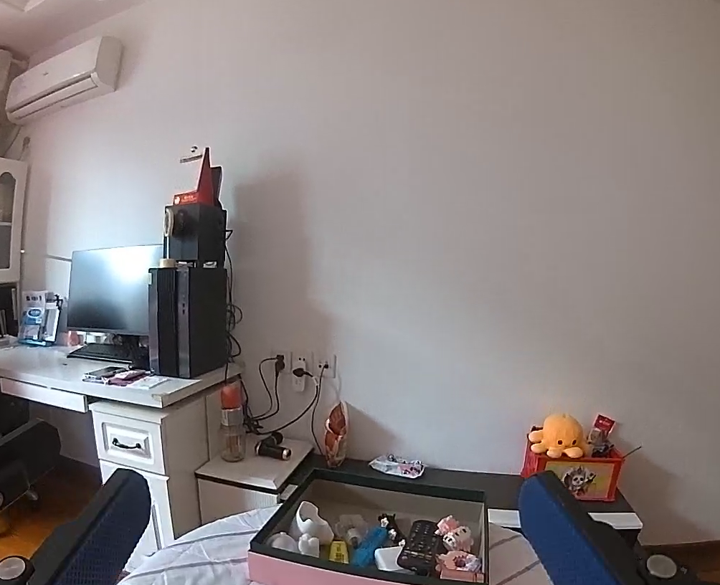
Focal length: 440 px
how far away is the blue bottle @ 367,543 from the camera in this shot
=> Somewhere near 51.6cm.
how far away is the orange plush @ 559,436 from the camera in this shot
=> Somewhere near 125.8cm.
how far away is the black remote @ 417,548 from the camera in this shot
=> Somewhere near 47.9cm.
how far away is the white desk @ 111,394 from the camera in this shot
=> Somewhere near 117.0cm.
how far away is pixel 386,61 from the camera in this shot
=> Somewhere near 157.2cm.
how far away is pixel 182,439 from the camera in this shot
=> Somewhere near 122.9cm.
